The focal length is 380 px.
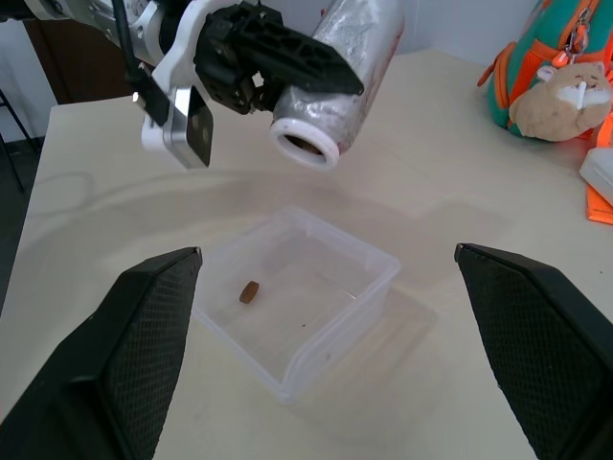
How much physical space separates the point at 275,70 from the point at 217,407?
186mm

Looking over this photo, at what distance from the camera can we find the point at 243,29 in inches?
7.98

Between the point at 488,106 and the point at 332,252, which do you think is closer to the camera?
the point at 332,252

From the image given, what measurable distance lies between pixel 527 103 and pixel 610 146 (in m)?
0.105

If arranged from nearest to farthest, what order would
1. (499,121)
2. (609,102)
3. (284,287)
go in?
(284,287)
(609,102)
(499,121)

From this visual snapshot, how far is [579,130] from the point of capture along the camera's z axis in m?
0.380

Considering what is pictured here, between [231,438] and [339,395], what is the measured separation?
0.063 meters

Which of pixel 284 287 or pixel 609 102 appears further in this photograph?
pixel 609 102

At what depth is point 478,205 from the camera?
0.353m

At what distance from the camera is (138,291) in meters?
0.070

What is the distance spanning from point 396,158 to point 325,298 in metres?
0.221

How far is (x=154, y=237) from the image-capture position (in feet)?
1.060

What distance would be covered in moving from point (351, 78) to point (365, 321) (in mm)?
149

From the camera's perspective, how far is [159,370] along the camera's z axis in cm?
7.2

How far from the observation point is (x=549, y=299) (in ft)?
0.220

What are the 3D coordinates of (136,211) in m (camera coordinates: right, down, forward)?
(-0.153, -0.016, 0.354)

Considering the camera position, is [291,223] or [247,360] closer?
[247,360]

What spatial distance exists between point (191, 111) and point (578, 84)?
36.8 cm

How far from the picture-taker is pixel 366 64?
20.5 centimetres

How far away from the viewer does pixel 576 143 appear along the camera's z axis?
17.49 inches

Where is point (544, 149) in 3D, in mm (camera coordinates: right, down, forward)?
(282, -91, 432)

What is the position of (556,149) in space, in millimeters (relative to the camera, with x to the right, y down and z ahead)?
(296, -92, 434)

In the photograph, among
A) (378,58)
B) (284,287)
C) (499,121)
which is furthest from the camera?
(499,121)
